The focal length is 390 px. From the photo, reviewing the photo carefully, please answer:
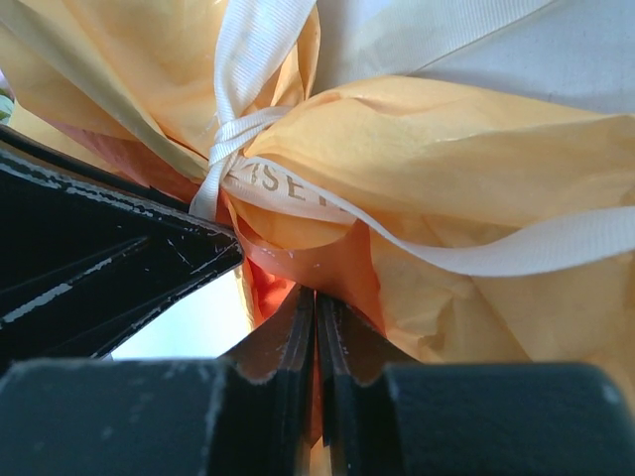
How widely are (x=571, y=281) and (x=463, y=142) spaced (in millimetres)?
45

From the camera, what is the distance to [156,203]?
4.83 inches

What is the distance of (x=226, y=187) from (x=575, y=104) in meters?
0.109

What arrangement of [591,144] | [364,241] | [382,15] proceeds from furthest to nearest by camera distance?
[382,15], [364,241], [591,144]

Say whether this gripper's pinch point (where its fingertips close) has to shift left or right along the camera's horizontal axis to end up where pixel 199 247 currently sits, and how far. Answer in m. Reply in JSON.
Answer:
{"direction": "left", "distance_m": 0.040}

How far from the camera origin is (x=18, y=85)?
0.161 m

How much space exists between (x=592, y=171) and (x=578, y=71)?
0.035m

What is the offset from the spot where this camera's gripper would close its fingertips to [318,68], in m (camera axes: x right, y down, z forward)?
(0.002, -0.090, 0.011)

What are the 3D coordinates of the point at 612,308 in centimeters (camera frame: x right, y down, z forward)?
(7.2, 1.6, 9.4)

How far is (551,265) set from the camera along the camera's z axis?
88 millimetres

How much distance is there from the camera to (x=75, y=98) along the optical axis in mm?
149

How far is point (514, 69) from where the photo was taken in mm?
116

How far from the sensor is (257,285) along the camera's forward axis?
6.19 inches

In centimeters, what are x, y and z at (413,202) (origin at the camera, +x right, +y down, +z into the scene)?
(2.5, -1.1, 10.1)

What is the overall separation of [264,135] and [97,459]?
107mm

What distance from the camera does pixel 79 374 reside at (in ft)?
0.111

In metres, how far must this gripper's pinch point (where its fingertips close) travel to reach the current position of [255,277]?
0.025

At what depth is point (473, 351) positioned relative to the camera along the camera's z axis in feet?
0.389

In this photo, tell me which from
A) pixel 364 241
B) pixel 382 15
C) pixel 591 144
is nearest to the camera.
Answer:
pixel 591 144

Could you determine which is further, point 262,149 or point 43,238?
point 262,149

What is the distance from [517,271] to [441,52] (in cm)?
8.0

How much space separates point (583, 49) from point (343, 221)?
8.0 centimetres

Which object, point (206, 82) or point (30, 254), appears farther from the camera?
point (206, 82)

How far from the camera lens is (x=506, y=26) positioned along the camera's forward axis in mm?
114

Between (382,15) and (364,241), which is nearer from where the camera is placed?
(364,241)

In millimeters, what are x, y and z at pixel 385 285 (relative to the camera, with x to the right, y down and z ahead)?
(21, 13, 124)
